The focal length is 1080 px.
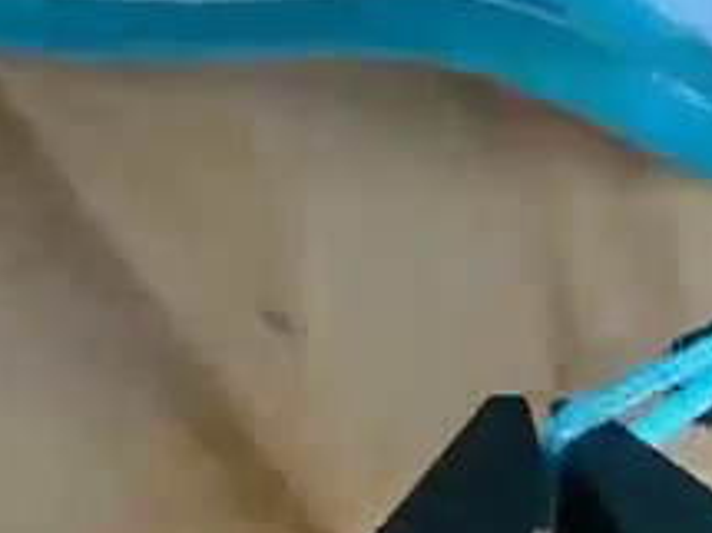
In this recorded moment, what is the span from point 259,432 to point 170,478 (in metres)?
0.013

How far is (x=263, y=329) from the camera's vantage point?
0.147 meters

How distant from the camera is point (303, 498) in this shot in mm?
142

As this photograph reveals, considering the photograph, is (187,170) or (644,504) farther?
(187,170)

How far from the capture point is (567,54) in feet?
0.517

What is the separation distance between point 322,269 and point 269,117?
0.076 ft

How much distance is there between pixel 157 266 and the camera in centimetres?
14.7

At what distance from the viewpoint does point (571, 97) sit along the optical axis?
0.520ft

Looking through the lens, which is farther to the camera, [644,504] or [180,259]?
[180,259]

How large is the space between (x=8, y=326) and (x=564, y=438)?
8.0 cm

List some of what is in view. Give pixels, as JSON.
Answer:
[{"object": "thin blue pull strap", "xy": [640, 392]}]

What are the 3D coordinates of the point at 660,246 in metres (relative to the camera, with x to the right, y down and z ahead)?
(0.046, -0.003, 0.157)

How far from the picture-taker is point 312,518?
0.141 metres

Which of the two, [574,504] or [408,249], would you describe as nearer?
[574,504]

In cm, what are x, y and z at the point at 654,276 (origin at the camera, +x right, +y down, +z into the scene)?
(4.4, 0.1, 15.6)

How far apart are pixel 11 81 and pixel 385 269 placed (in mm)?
57

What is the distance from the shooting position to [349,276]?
0.492 ft

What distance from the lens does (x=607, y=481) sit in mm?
83
